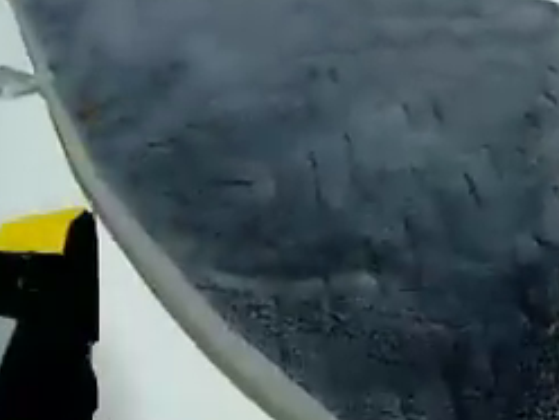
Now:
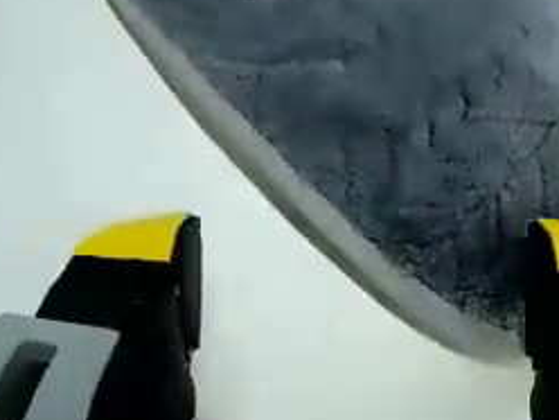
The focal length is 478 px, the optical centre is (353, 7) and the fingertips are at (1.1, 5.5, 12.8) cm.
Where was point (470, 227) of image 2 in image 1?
out of view
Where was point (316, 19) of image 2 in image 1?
[330, 211]
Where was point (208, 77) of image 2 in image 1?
[211, 300]
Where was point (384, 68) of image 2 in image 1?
[422, 277]
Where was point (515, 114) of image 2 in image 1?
out of view
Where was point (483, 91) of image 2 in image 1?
[548, 302]
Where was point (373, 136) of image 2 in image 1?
[429, 374]
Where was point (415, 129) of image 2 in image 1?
[476, 357]
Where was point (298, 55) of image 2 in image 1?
[319, 267]
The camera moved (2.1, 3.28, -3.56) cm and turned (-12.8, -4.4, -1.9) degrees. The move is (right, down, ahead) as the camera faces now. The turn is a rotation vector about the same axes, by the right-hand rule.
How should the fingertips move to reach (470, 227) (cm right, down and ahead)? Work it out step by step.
In image 1: out of view, so can't triangulate
Depth by eye ≈ 12.5 cm
Right of the camera ≈ 3.4 cm
Down from the camera ≈ 6.3 cm
From the fingertips = (right, down, depth) − fingertips = (3.4, 6.3, 12.5) − (1.1, 5.5, 12.8) = (2.3, 0.8, -0.3) cm
Between the fingers? maybe
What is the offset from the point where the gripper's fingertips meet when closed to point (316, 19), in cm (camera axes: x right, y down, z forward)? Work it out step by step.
In image 1: (330, 211)
Lens distortion: too large to triangulate
Depth by eye ≈ 21.1 cm
Right of the camera = (x − centre x) × depth ÷ focal length = (316 − 353) × 21.1 ÷ 478 = -1.6 cm
Down from the camera = (y − centre y) × depth ÷ focal length = (19 − 7) × 21.1 ÷ 478 = 0.5 cm
From the fingertips = (right, down, depth) − fingertips = (-1.6, 0.5, 21.1) − (1.1, 5.5, 12.8) = (-2.7, -5.0, 8.3) cm
Between the fingers? no
